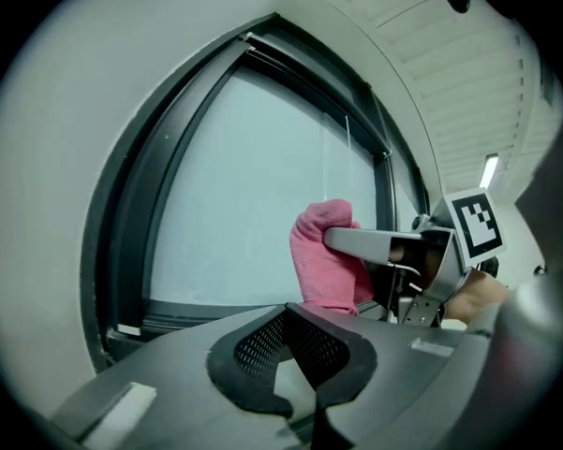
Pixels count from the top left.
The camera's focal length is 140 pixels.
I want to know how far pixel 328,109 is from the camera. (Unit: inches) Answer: 18.5 in
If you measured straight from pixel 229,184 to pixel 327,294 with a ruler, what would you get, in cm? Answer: 27.5 cm
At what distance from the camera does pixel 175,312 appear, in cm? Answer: 18.2 cm
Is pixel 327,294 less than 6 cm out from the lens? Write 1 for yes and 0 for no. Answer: 0
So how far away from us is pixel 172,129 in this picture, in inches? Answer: 6.5 in
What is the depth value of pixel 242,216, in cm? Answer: 29.9 cm
